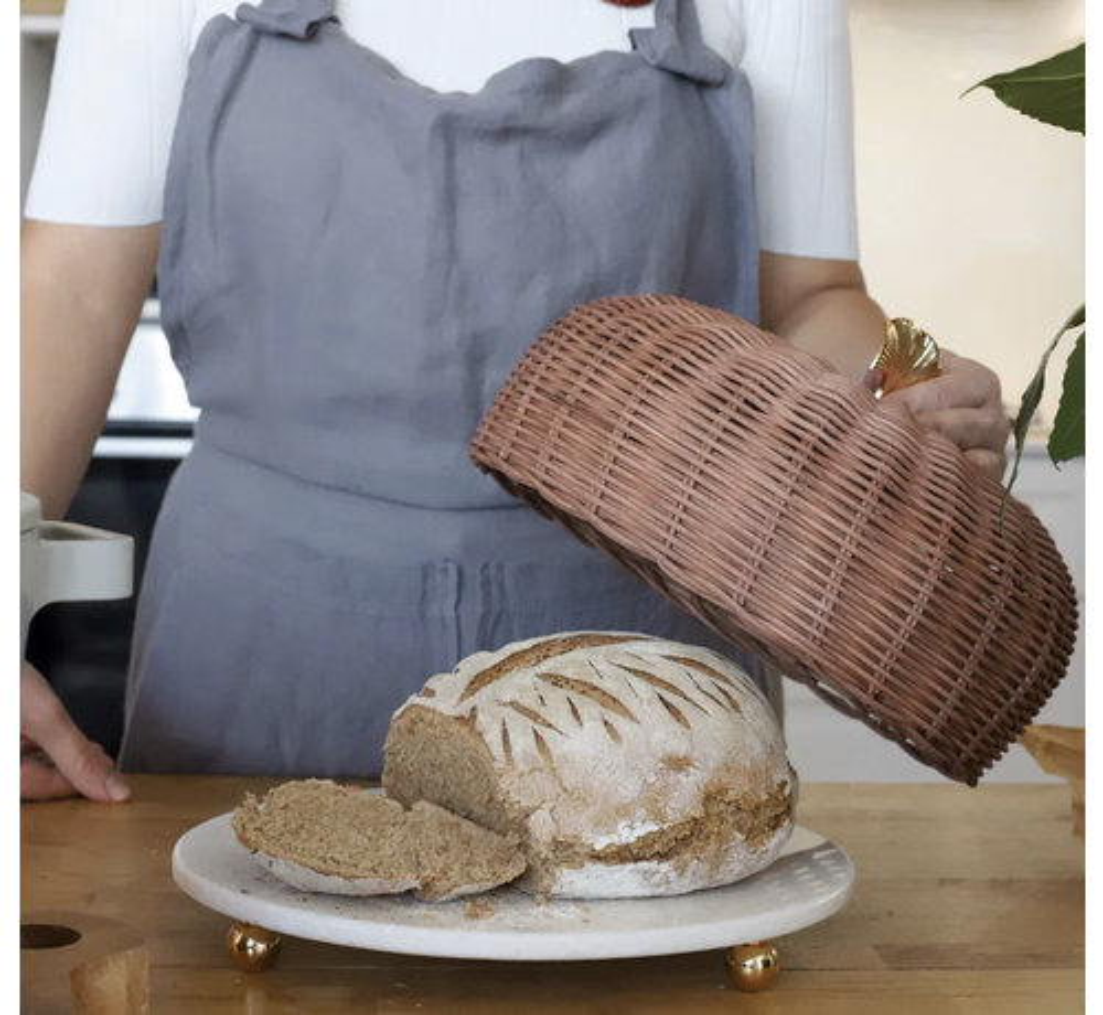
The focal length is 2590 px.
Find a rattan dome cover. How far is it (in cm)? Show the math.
Pixel: (793, 517)
Endpoints: (528, 354), (1053, 685)
Size in the image = √((1053 − 528)² + (685 − 354)²) = 621 px
Actual size ≈ 28.1 cm
Distance from the camera = focal length × actual size ÷ size in the image = 2590 × 28.1 ÷ 621 = 117.2 cm
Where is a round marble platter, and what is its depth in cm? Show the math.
Pixel: (517, 914)
Endpoints: (173, 874), (841, 907)
Size in the image = √((841 − 173)² + (907 − 874)²) = 669 px
Actual size ≈ 29.3 cm
Distance from the camera = focal length × actual size ÷ size in the image = 2590 × 29.3 ÷ 669 = 113.4 cm
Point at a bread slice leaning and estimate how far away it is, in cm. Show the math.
Pixel: (371, 843)
Endpoints: (232, 821), (523, 868)
Size in the image = √((523 − 232)² + (868 − 821)²) = 295 px
Actual size ≈ 13.2 cm
Distance from the camera = focal length × actual size ÷ size in the image = 2590 × 13.2 ÷ 295 = 115.9 cm
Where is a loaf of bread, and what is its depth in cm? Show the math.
Pixel: (601, 764)
Endpoints: (393, 724), (795, 795)
Size in the image = √((795 − 393)² + (795 − 724)²) = 408 px
Actual size ≈ 18.9 cm
Distance from the camera = focal length × actual size ÷ size in the image = 2590 × 18.9 ÷ 408 = 120.0 cm
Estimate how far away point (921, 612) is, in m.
1.154
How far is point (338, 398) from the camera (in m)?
1.698
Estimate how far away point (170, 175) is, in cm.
172.4
